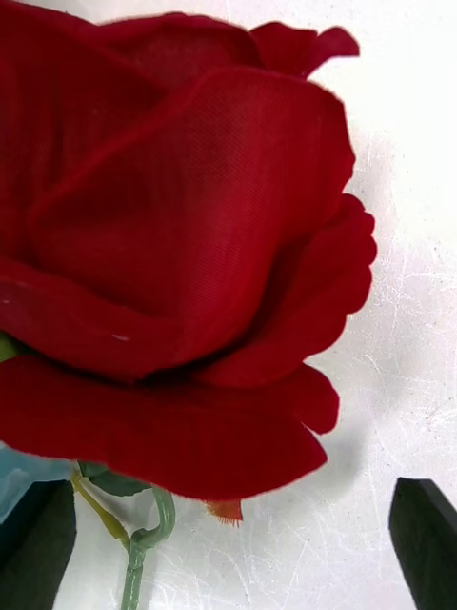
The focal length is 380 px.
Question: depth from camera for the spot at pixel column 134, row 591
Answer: About 13.5 centimeters.

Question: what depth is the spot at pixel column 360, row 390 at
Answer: About 11.2 centimeters.

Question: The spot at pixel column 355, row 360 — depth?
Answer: About 11.0 centimeters.

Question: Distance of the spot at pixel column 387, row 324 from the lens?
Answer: About 10.7 centimeters.

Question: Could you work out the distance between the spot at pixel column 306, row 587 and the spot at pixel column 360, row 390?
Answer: About 7.9 centimeters.

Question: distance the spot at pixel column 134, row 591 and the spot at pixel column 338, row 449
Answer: About 9.2 centimeters.

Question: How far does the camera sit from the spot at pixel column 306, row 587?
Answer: About 13.2 centimeters.

